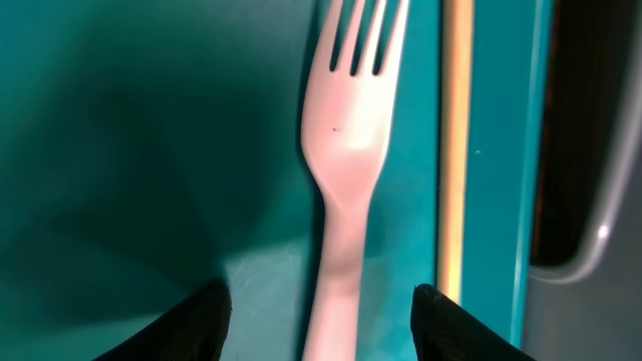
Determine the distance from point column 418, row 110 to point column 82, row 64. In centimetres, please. 8.7 cm
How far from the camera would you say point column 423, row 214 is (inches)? 4.3 in
